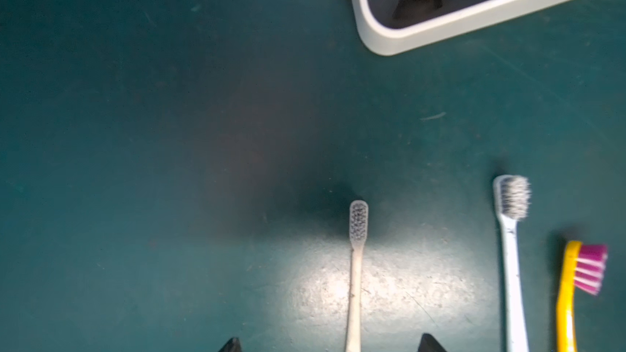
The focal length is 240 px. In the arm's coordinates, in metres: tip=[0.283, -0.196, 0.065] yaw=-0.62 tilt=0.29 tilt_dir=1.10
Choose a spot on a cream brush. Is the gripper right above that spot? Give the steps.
Cream brush: pixel (356, 286)
Where the gripper would land: (332, 273)
Error right in the picture ≈ 0.014 m
Error up in the picture ≈ -0.006 m
Picture right, in the arm's axes = (cos(yaw), sin(yaw)) = (cos(-0.62), sin(-0.62)) = (0.814, -0.581)
Picture up, in the arm's axes = (-sin(yaw), cos(yaw)) = (0.581, 0.814)
Move = error right * picture right + error up * picture up = 0.014 * (0.814, -0.581) + (-0.006) * (0.581, 0.814) = (0.008, -0.013) m
New position = tip + move = (0.283, -0.196) + (0.008, -0.013) = (0.291, -0.209) m
Distance to move = sqrt(0.008^2 + (-0.013)^2) = 0.015 m
Lined up (within 0.02 m)? 0.015 < 0.02, so yes
